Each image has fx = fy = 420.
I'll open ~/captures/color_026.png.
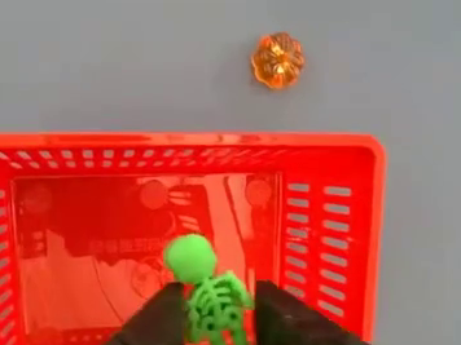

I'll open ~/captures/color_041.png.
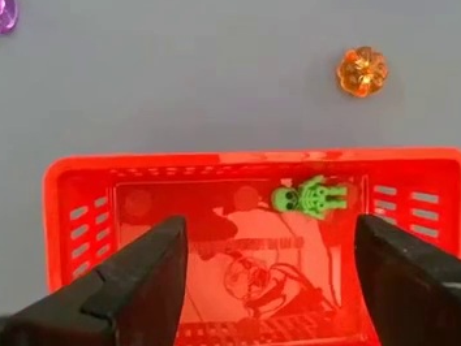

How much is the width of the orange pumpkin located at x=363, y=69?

2.4cm

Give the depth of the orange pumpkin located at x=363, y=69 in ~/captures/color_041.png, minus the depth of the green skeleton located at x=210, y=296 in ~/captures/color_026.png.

9.7cm

